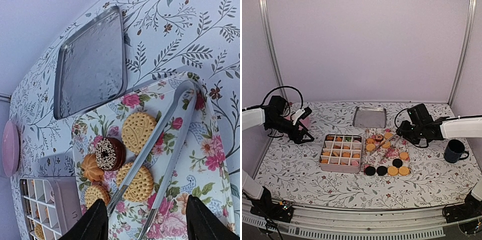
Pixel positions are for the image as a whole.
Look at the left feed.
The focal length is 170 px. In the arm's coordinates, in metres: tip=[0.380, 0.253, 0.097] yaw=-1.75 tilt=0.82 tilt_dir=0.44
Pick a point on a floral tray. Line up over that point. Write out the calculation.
Floral tray: pixel (211, 165)
Where the gripper would land: (189, 182)
Gap right in the image ≈ 0.023 m
Gap up in the image ≈ 0.017 m
Image right, in the arm's axes = (cos(yaw), sin(yaw)) = (cos(-1.75), sin(-1.75)) = (-0.178, -0.984)
Image up, in the arm's axes = (-sin(yaw), cos(yaw)) = (0.984, -0.178)
Move = gap right × image right + gap up × image up = 0.023 × (-0.178, -0.984) + 0.017 × (0.984, -0.178) = (0.013, -0.026) m
Goal = tip + move = (0.380, 0.253) + (0.013, -0.026) = (0.393, 0.227) m
Distance to move = √(0.013² + (-0.026)²) = 0.029 m
Lined up to begin with (within 0.02 m)? 0.029 ≥ 0.02, so no
